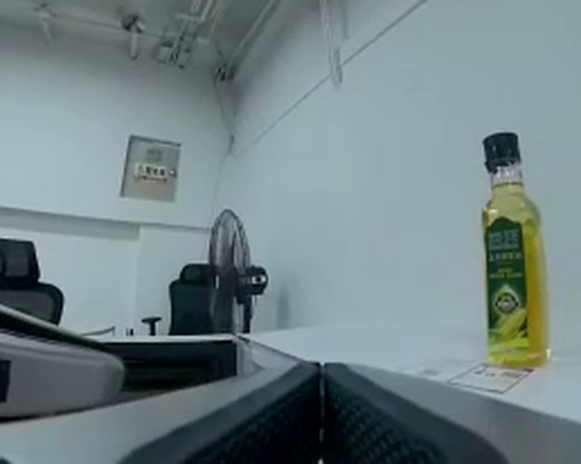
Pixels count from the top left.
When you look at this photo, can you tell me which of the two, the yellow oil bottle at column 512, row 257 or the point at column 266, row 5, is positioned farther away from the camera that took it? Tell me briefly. The point at column 266, row 5 is further away.
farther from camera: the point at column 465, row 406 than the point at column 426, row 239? no
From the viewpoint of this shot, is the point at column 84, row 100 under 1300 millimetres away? no
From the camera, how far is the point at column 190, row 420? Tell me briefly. 76 millimetres or so.
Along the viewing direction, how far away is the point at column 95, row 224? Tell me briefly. It's about 2643 millimetres away.
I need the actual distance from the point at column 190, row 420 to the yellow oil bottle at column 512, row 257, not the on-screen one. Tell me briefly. Close to 270 millimetres.
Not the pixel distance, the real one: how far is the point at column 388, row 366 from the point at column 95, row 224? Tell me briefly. Close to 2897 millimetres.
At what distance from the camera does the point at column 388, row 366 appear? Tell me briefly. I'd estimate 290 millimetres.
